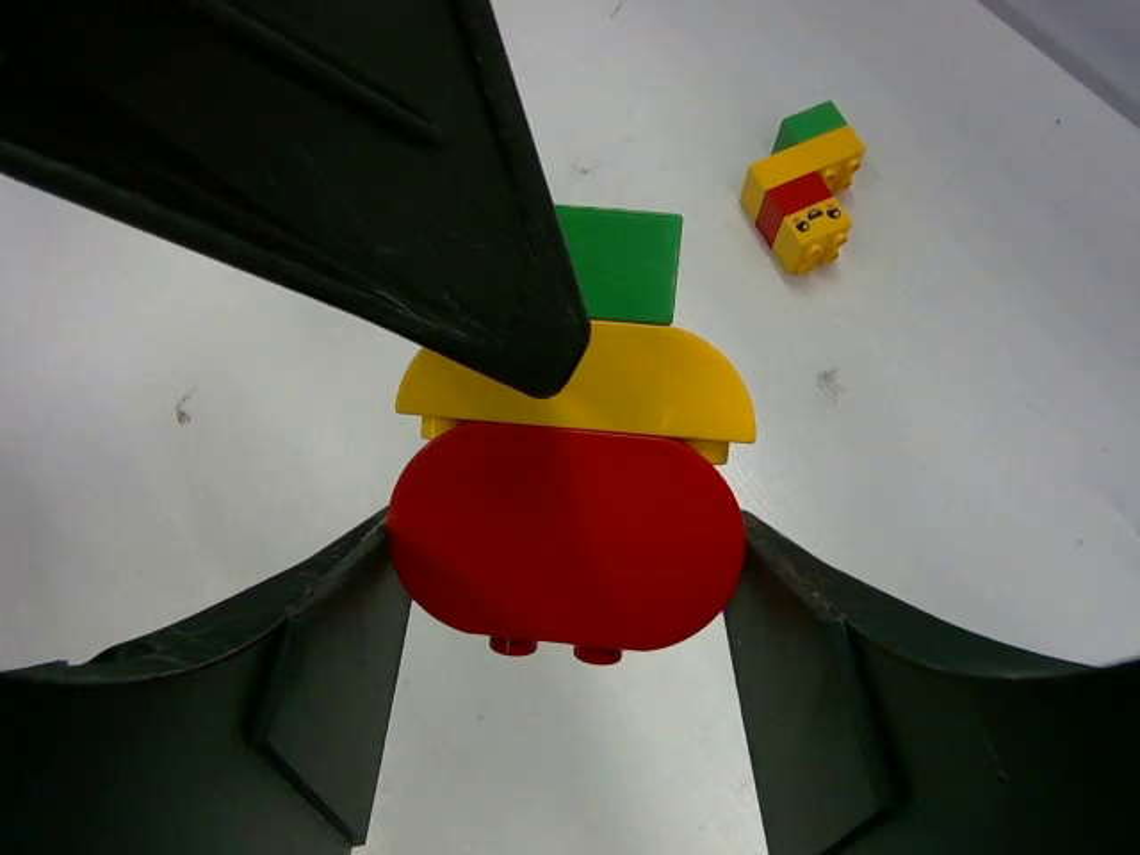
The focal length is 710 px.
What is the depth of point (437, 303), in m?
0.09
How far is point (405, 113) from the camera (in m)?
0.08
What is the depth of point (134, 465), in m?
0.38
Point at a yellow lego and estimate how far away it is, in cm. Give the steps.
Position in the image: (813, 232)
Edge pixels: (773, 253), (851, 221)
Apparent size = sqrt((851 - 773)^2 + (253 - 221)^2) = 84 px
Real size: about 4.3 cm
Distance from the camera = focal length * real size / apparent size = 710 * 4.3 / 84 = 36.3 cm
